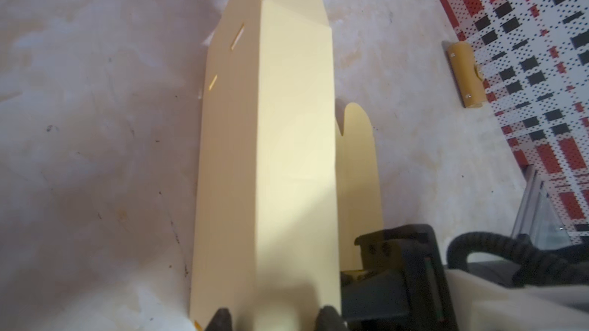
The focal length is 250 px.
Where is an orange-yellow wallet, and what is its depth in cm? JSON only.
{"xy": [464, 75], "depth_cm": 43.5}
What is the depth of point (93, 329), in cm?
14.2
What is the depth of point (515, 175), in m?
0.500
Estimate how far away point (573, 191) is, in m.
0.543
